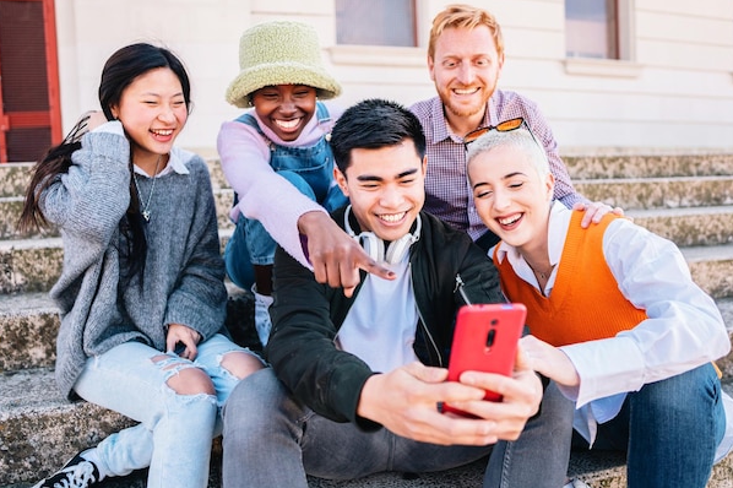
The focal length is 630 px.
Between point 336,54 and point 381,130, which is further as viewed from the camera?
point 336,54

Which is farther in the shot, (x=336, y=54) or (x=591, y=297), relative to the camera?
(x=336, y=54)

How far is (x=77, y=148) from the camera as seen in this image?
1972 millimetres

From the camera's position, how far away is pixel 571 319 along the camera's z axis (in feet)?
5.54

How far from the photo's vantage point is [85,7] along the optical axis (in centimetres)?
457

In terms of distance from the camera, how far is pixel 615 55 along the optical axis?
671 cm

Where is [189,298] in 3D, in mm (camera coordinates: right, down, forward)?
(-555, 171, 1965)

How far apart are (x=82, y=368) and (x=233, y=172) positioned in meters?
0.72

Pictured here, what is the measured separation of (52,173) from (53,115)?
3.52 meters

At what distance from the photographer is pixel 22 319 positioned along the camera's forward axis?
84.4 inches

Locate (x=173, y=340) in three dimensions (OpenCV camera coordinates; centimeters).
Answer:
(-58, 29, 189)

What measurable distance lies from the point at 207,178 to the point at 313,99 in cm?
46

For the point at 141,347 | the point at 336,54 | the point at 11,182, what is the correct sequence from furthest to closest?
the point at 336,54, the point at 11,182, the point at 141,347

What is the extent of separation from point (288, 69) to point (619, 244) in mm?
1153

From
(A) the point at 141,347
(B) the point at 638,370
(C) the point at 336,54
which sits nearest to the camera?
(B) the point at 638,370

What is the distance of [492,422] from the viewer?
115 centimetres

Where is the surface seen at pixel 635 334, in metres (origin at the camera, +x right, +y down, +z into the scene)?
(0.62, 0.21, 1.46)

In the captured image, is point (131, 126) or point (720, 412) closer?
point (720, 412)

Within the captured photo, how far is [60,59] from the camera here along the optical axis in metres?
4.75

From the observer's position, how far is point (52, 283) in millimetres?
2527

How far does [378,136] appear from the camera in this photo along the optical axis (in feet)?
5.33

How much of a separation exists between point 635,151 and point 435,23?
476 centimetres

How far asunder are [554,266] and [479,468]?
1.98 ft
